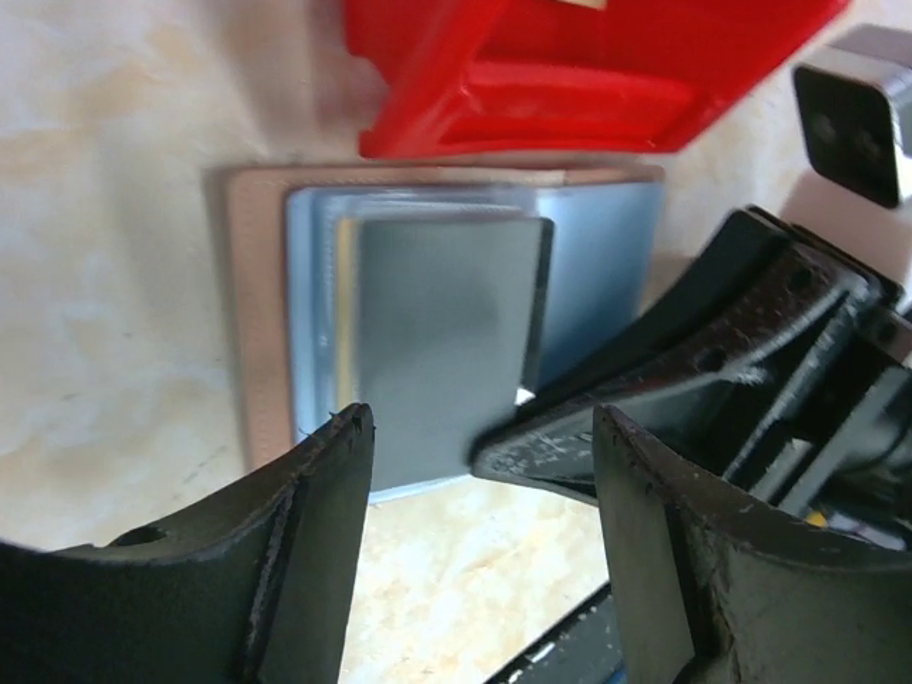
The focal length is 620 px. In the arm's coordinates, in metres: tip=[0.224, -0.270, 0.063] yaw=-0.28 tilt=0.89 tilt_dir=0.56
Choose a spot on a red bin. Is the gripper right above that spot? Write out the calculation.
Red bin: pixel (515, 74)
Going straight down, the gripper lands at: (400, 384)
Gap right in the image: about 0.012 m
Gap up in the image: about 0.079 m
Image right, in the arm's axes = (cos(yaw), sin(yaw)) = (cos(-0.28), sin(-0.28)) = (0.961, -0.276)
Image up, in the arm's axes = (-sin(yaw), cos(yaw)) = (0.276, 0.961)
Move = gap right * image right + gap up * image up = 0.012 * (0.961, -0.276) + 0.079 * (0.276, 0.961) = (0.033, 0.073) m
Goal = tip + move = (0.224, -0.270) + (0.033, 0.073) = (0.257, -0.197) m
Distance to move = sqrt(0.033^2 + 0.073^2) = 0.080 m
Lined up (within 0.02 m)? 0.080 >= 0.02, so no
